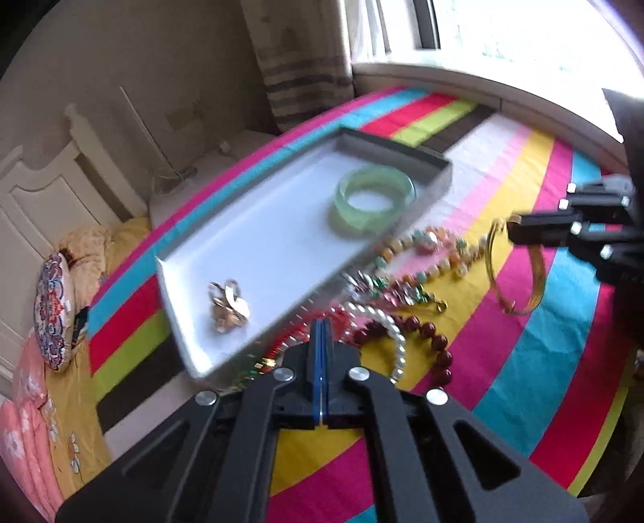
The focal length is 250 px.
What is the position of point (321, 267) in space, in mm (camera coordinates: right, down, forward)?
(1, 2, 211)

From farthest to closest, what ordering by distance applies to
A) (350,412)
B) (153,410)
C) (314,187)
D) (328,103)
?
(328,103) > (314,187) > (153,410) > (350,412)

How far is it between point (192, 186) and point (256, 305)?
2.290 feet

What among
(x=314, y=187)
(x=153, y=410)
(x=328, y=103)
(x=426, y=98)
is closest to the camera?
(x=153, y=410)

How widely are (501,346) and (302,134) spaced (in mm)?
410

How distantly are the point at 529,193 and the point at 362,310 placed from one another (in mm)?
241

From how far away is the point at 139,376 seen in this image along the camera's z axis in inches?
7.44

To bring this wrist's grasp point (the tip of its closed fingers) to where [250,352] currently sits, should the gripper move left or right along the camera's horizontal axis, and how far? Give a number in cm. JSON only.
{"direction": "left", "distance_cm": 4.8}

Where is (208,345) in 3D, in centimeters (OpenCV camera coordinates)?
(-9.7, 6.9, 19.0)

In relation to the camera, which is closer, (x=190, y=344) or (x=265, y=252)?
(x=190, y=344)

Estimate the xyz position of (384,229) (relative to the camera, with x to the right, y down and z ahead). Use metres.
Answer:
(0.048, -0.027, 0.182)

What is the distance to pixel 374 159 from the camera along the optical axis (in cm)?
28.2

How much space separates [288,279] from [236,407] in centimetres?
14.5

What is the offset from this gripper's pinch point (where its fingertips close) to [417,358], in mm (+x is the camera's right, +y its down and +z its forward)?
(65, 28, 19)

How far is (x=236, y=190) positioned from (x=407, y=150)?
0.20 m

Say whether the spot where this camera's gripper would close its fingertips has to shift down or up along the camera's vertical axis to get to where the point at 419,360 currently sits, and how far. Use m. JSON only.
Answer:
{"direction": "down", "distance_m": 0.029}

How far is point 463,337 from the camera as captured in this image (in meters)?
0.15

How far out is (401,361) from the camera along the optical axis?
14.5 centimetres

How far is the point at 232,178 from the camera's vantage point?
1.157 feet

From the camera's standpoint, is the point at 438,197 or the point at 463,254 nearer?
the point at 463,254

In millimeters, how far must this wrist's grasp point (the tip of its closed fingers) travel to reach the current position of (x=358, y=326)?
41

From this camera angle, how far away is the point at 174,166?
2.694ft

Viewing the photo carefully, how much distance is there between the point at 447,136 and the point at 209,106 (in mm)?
916

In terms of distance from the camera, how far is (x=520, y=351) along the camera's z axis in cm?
12.6

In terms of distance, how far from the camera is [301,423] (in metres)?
0.07

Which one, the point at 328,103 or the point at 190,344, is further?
the point at 328,103

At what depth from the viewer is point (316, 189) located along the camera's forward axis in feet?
0.90
